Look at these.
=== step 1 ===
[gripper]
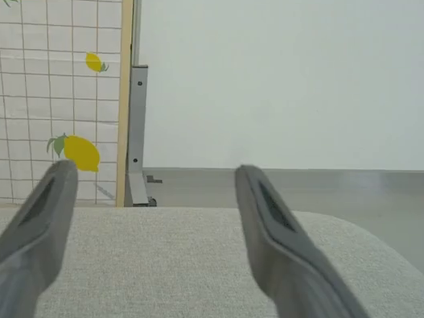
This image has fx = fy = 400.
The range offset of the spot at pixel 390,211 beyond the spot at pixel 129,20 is 44 centimetres.
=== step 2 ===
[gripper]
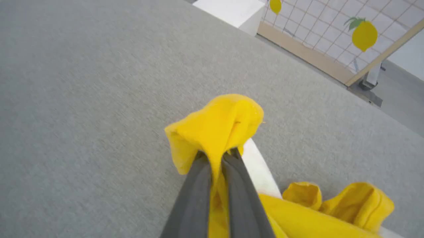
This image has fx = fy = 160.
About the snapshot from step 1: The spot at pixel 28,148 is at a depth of 82 centimetres.
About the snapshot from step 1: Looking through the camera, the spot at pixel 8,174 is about 83 centimetres away.
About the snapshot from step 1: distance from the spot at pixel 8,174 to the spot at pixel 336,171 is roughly 91 centimetres
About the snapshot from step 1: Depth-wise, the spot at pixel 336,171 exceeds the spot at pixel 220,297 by 91 centimetres.
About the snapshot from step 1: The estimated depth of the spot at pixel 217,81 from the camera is 103 centimetres.
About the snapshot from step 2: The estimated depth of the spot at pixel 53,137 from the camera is 18 centimetres.
